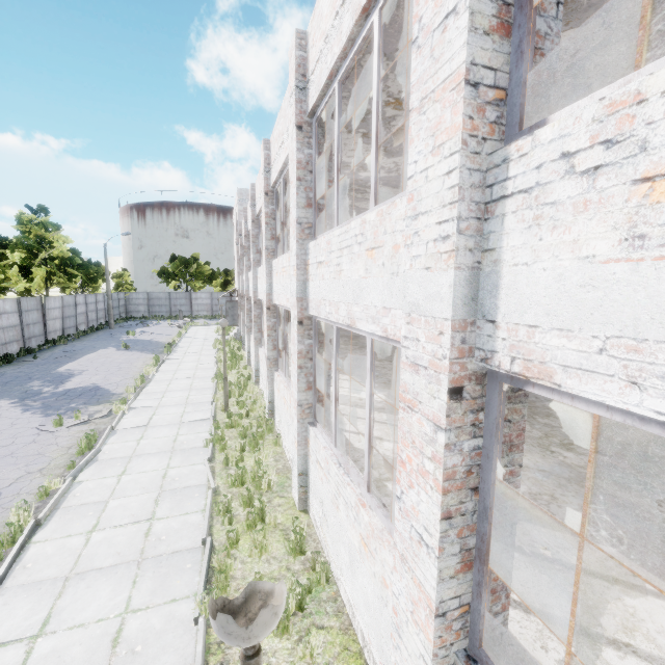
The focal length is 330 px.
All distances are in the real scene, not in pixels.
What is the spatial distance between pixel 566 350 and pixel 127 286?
184 feet

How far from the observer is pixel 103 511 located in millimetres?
6824

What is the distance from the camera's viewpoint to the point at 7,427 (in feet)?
35.5

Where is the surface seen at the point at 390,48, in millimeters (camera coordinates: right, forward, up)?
(804, 4637, 3963)

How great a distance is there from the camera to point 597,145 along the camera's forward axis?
1.44 metres

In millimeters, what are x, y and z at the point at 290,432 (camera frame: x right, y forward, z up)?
(-1073, 8477, -2556)

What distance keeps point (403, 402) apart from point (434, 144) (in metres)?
1.87

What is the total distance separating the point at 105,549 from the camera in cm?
586

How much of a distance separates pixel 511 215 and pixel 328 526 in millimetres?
5415

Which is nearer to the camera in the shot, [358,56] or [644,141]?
[644,141]

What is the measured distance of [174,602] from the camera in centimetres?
488

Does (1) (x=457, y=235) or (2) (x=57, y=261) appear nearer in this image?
(1) (x=457, y=235)

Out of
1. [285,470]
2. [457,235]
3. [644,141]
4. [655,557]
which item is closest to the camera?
[644,141]

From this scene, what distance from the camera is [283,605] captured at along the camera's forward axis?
54.2 inches

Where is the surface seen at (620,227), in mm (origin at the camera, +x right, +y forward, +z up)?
(1186, 1367, 434)

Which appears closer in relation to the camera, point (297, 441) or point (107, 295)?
point (297, 441)

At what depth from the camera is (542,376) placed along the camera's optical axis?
172 cm

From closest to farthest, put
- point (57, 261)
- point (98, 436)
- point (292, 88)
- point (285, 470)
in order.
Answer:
1. point (292, 88)
2. point (285, 470)
3. point (98, 436)
4. point (57, 261)

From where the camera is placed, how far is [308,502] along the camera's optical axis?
6875 millimetres

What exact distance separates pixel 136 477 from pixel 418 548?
7934 millimetres

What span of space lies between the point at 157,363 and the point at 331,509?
1693cm

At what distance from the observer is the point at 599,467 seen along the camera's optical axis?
6.43 meters

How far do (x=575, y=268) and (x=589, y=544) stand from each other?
488 cm
